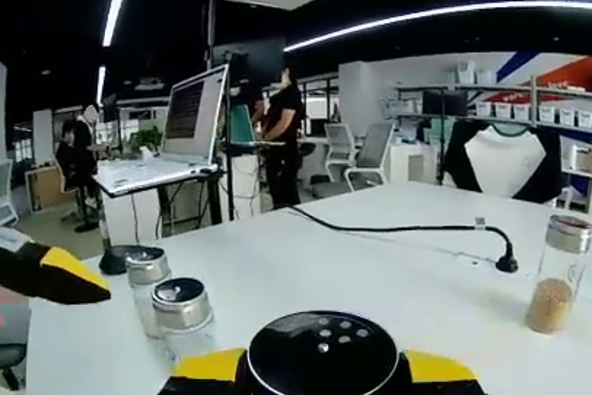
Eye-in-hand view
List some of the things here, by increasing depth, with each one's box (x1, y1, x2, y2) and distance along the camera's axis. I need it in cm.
glass jar with silver lid: [125, 248, 171, 338], 24.9 cm
black power cable: [290, 206, 518, 273], 39.4 cm
laptop: [95, 66, 227, 197], 72.0 cm
laptop: [229, 105, 284, 149], 179.8 cm
office chair: [312, 122, 394, 198], 209.8 cm
green potted plant: [130, 127, 162, 153], 265.7 cm
white storage bin: [538, 105, 556, 124], 347.8 cm
office chair: [324, 124, 354, 182], 373.5 cm
white storage bin: [513, 103, 531, 122], 382.2 cm

